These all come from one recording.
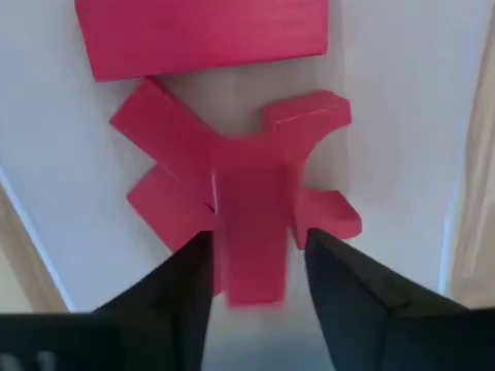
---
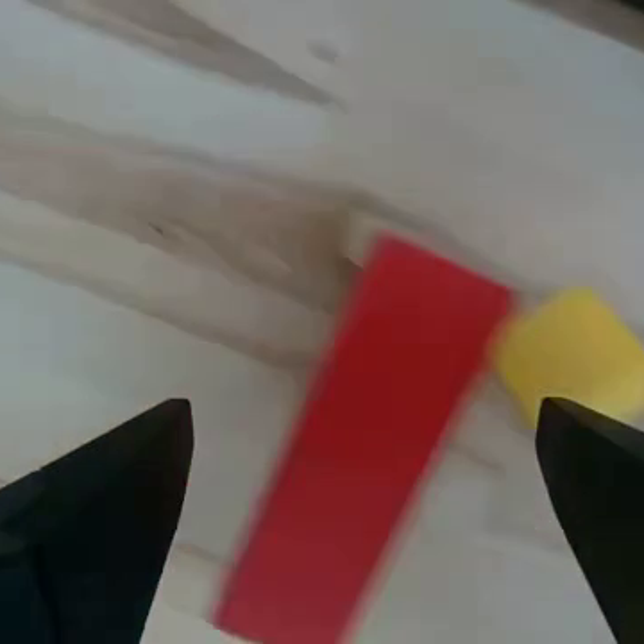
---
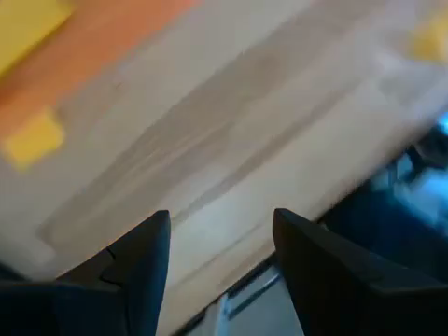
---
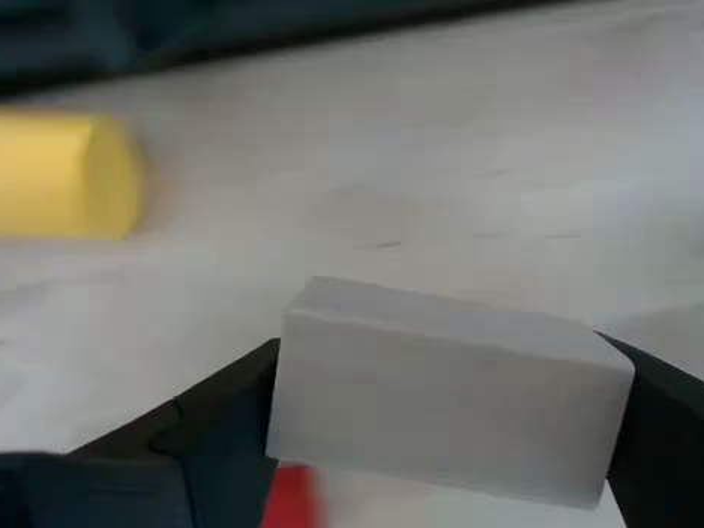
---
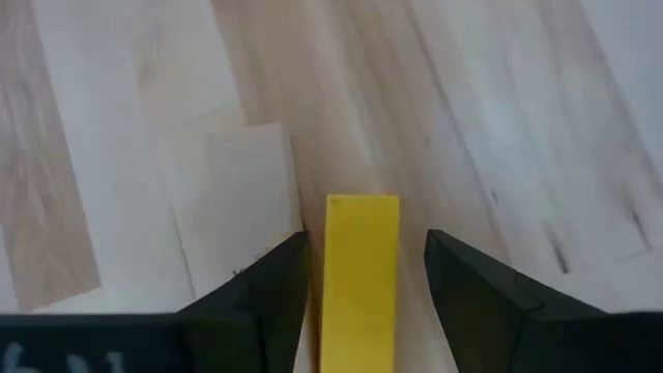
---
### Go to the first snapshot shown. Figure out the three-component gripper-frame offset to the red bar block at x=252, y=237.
Left 0.002 m, up 0.001 m and forward 0.002 m

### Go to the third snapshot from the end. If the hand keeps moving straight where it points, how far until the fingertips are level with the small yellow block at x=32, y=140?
About 0.091 m

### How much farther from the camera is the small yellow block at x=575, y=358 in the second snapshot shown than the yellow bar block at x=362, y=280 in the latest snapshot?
0.034 m

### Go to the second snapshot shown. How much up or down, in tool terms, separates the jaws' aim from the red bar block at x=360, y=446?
Down 0.007 m

